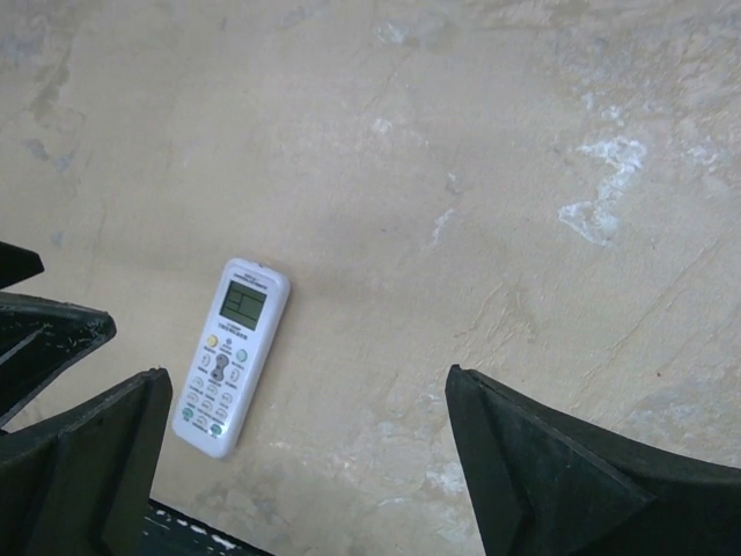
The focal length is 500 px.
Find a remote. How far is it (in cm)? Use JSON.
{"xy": [252, 289], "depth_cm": 33.4}
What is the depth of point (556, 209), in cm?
28.2
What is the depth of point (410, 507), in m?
0.30
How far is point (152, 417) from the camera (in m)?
0.13
